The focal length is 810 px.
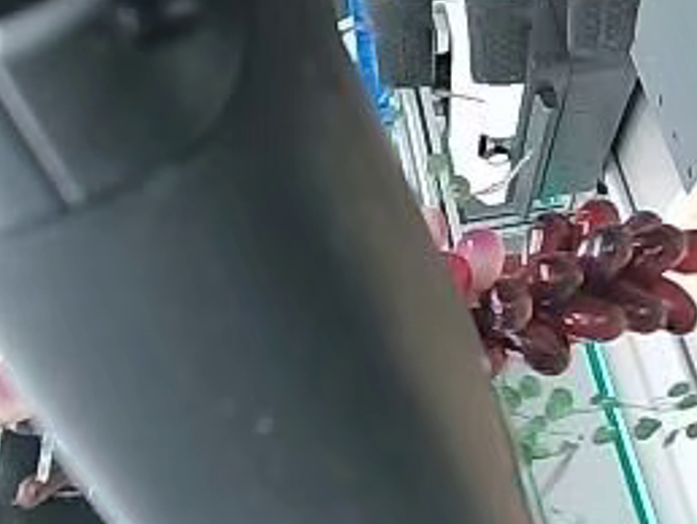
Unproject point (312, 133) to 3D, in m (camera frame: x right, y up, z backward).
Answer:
(-0.003, 0.011, -0.066)

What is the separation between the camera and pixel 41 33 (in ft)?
0.18

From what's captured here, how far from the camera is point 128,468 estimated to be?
7.4 centimetres

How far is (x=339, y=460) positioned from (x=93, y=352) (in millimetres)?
24

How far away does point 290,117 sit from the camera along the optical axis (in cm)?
6.4

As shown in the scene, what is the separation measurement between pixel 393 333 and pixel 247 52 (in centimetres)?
2.9

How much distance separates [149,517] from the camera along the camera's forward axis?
78 mm

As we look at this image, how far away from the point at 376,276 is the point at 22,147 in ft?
0.10

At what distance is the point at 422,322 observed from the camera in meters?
0.08

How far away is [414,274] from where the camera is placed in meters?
0.08

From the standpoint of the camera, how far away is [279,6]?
0.06 metres

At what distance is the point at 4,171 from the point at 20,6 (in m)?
0.01

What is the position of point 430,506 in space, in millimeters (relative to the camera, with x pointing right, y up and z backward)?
(8, -24, -82)

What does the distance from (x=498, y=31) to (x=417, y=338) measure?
0.298ft

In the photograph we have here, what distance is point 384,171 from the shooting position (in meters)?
0.07

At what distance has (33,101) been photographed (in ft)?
0.18

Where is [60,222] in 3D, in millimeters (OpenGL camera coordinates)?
(-21, 3, -61)
